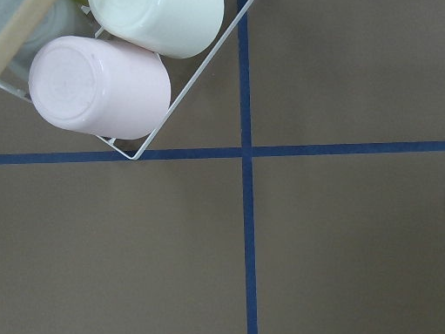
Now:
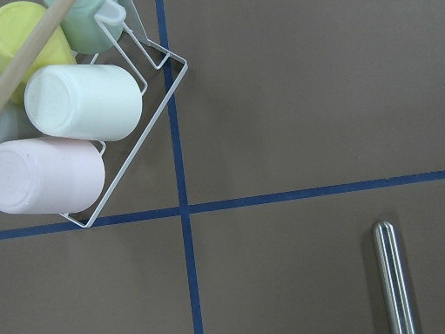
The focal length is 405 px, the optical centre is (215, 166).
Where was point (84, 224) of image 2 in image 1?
[131, 156]
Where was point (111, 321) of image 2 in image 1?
[153, 266]
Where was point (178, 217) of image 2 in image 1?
[239, 159]
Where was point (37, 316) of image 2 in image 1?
[70, 253]
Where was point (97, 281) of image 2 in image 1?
[141, 221]
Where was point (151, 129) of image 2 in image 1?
[217, 53]
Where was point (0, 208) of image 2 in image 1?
[51, 121]
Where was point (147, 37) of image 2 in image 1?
out of view
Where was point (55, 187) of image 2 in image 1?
[120, 102]
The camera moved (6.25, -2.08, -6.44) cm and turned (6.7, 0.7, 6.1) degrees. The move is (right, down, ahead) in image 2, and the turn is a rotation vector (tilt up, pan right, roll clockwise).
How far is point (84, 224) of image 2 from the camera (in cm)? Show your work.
Match in image 1: (131, 156)
Lens distortion: small
Corrected for the turn = (131, 156) rotated by (-6.7, -0.7, -6.1) degrees = (127, 213)
Shift in x = 127 - 84 = 43 px
Pixels from centre = 127 - 215 = -88 px
Depth = (focal length * move right - pixels from centre * move ahead) / shift = (405 * 6.25 - (-88) * (-6.44)) / 43 = (2531.25 - 566.72) / 43 = 1964.53 / 43 = 45.7 cm
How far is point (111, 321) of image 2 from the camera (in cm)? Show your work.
Match in image 1: (153, 266)
Lens distortion: small
Corrected for the turn = (153, 266) rotated by (-6.7, -0.7, -6.1) degrees = (159, 325)
Shift in x = 159 - 111 = 48 px
Pixels from centre = 159 - 215 = -56 px
Depth = (focal length * move right - pixels from centre * move ahead) / shift = (405 * 6.25 - (-56) * (-6.44)) / 48 = (2531.25 - 360.64) / 48 = 2170.61 / 48 = 45.2 cm
